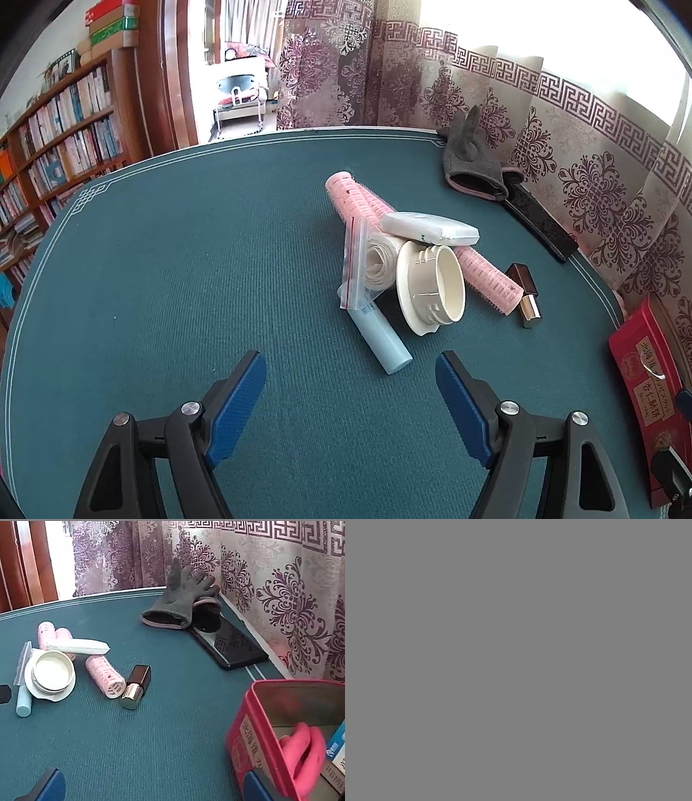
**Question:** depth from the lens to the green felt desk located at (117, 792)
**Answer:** Maybe 18.2 centimetres.

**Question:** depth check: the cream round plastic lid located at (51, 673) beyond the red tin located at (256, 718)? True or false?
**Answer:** true

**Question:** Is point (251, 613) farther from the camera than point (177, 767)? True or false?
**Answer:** true

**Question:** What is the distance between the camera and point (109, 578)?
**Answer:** It's about 60.4 centimetres away.

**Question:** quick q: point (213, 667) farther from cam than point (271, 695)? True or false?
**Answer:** true

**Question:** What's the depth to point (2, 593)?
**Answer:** Close to 127.9 centimetres.

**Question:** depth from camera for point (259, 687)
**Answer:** I'd estimate 19.1 centimetres.

